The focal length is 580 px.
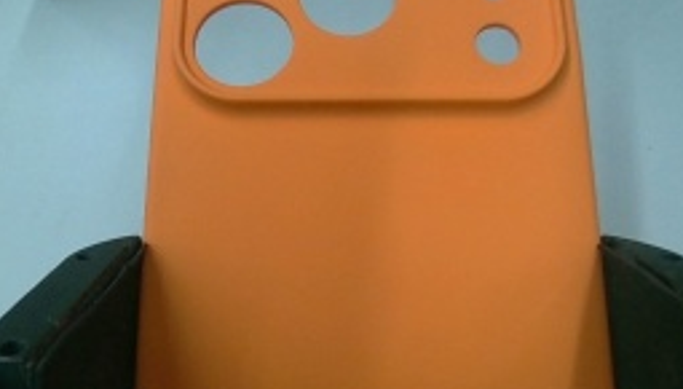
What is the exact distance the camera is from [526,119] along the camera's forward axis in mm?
92

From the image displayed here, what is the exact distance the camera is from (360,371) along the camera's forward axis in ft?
0.264

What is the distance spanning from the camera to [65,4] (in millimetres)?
326

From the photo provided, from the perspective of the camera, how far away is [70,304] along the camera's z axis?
0.067 meters

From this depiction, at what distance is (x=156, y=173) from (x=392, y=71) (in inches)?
1.57

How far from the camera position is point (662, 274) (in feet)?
0.247

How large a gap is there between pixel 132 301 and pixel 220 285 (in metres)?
0.013

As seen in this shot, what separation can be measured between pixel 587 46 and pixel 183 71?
0.569ft

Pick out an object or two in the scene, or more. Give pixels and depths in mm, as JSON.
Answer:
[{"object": "case", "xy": [368, 207], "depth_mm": 88}]

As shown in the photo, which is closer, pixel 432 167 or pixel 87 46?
pixel 432 167

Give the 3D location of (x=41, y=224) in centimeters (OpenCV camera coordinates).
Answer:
(-13.6, 1.3, 25.5)

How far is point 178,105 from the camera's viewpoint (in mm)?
91

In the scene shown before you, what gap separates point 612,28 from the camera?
8.63 inches

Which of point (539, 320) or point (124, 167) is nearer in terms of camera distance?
point (539, 320)

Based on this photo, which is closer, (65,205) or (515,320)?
(515,320)

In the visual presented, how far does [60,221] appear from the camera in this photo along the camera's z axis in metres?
0.252

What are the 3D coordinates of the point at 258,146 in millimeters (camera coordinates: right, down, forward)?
(-13, -7, 89)

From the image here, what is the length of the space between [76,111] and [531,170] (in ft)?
0.830
